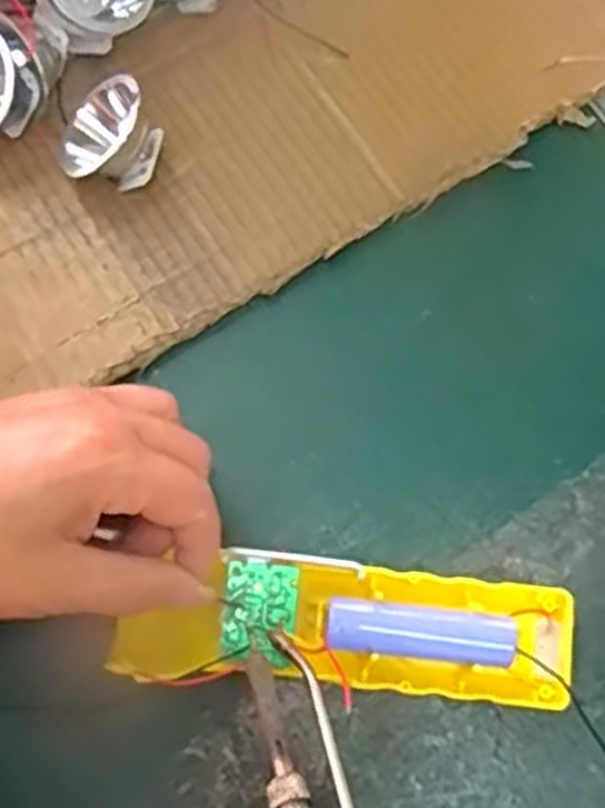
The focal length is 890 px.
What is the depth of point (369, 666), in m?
0.301
